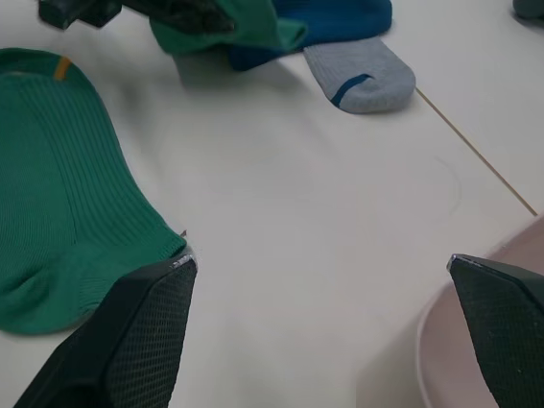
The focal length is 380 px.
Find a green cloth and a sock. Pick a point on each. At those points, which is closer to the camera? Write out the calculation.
Green cloth: pixel (74, 226), depth ≈ 20.6 cm
Sock: pixel (362, 76), depth ≈ 29.9 cm
Depths: 20.6 < 29.9
Closer to the camera: green cloth
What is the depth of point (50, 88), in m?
0.25
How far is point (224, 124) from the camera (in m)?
0.27
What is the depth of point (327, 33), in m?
0.33
